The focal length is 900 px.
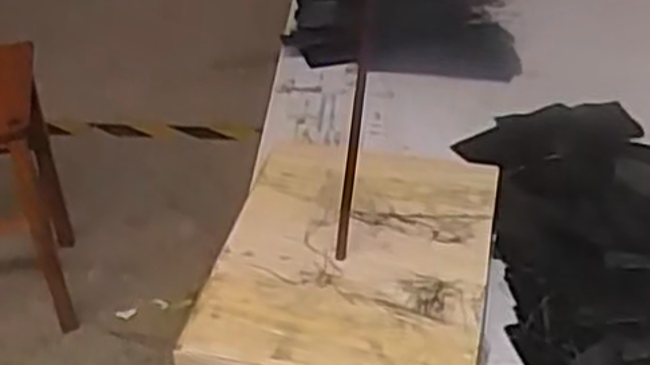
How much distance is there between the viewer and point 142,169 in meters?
2.219

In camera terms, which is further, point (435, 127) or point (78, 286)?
point (78, 286)

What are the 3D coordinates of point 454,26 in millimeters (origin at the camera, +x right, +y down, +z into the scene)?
(136, -165, 954)

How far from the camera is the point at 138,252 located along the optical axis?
1.970 metres

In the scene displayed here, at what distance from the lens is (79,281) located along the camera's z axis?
70.12 inches

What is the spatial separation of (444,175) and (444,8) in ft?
1.020

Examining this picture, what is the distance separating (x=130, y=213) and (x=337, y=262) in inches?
58.62

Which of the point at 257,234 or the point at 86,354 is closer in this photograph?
the point at 257,234

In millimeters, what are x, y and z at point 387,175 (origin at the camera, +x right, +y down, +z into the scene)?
(49, -5, 716)

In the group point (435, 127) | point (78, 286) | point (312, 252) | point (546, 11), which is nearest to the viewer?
point (312, 252)

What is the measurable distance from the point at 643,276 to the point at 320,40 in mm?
485

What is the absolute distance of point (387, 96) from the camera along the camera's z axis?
34.19 inches

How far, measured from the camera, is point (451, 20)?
0.962 metres

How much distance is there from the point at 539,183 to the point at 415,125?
0.147 metres

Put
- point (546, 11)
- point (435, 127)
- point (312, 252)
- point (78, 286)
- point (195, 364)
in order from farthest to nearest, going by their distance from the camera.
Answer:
point (78, 286) > point (546, 11) > point (435, 127) > point (312, 252) > point (195, 364)

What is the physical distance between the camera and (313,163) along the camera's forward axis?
73.6 cm

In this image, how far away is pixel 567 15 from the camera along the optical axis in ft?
3.738

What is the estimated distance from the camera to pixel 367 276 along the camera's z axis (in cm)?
62.4

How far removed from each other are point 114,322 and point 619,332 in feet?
4.412

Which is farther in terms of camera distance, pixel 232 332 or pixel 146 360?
pixel 146 360

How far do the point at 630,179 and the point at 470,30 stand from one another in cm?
39.1

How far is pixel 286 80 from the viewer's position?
905mm

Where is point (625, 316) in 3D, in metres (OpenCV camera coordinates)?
(0.166, 0.074, 0.511)
